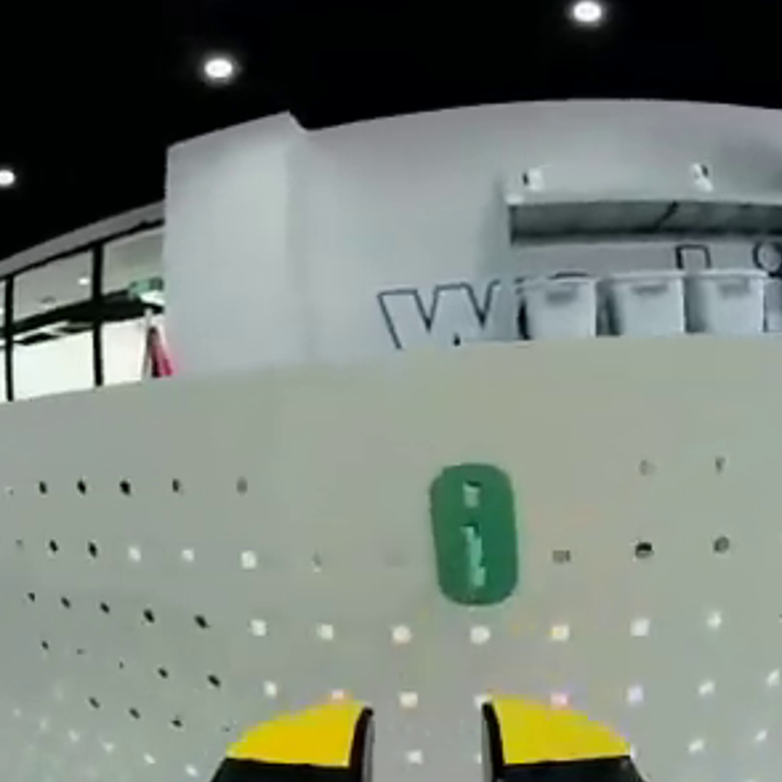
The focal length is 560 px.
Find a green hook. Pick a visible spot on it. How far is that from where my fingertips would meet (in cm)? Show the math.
Where the fingertips would meet: at (474, 671), depth ≈ 12.8 cm
Green hook: at (472, 533), depth ≈ 17.0 cm
Ahead = object depth − fingertip depth = 17.0 − 12.8 = 4.2 cm
Right of the fingertips ≈ 0.2 cm
Down from the fingertips ≈ -2.8 cm
Distance = √(ahead² + right² + down²) = √(4.2² + 0.2² + (-2.8)²) = 5.1 cm
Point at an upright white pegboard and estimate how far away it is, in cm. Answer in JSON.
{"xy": [738, 583], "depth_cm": 15.7}
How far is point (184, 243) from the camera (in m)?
2.49
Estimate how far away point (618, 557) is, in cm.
16.3
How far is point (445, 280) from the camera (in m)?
2.56
